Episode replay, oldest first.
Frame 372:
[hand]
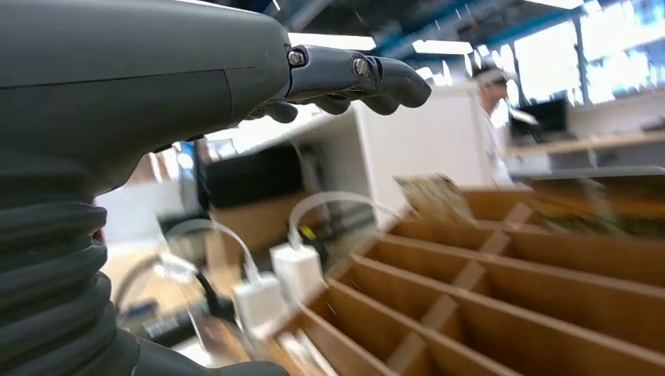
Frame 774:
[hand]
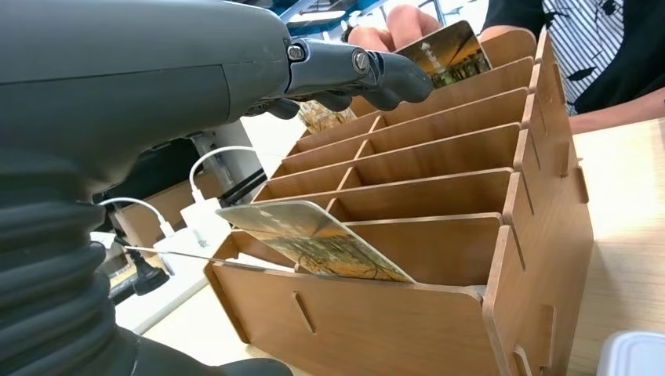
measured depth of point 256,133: 451 millimeters
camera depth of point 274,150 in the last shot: 468 millimeters
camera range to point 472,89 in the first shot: 436 millimeters
